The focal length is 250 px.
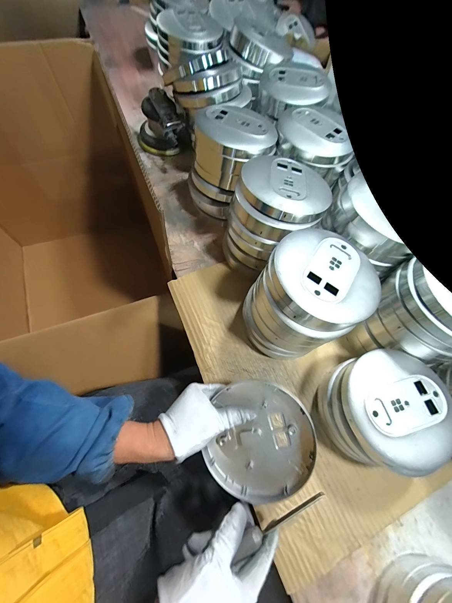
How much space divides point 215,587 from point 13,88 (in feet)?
2.92

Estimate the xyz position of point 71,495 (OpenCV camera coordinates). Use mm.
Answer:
(-175, 220, 283)

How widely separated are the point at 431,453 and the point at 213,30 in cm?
83.3

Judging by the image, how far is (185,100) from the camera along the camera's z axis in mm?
465

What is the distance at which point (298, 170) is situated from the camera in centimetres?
37.7

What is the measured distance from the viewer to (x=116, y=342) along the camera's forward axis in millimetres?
528

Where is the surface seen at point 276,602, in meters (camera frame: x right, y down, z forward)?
(0.154, 0.919, 0.762)

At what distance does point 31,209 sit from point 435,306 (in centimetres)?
106.6

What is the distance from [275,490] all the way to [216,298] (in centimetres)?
27.9

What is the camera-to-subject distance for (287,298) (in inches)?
12.85

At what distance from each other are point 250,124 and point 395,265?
1.019ft

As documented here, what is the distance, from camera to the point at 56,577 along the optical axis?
19.6 cm

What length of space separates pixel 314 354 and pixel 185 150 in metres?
0.51

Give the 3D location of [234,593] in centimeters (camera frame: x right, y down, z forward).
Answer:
(0.8, 27.7, 23.6)

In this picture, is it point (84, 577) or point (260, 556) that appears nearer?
point (84, 577)

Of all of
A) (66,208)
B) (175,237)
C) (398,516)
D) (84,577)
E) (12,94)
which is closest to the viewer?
(84,577)

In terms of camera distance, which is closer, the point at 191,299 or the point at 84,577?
the point at 84,577

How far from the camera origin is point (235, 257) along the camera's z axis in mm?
449

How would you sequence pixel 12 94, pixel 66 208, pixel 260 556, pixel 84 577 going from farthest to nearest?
pixel 66 208
pixel 12 94
pixel 260 556
pixel 84 577

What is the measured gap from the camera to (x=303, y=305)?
0.28 metres

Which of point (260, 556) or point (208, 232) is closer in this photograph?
point (260, 556)

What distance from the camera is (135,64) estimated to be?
0.74 metres

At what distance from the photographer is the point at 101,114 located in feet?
2.00
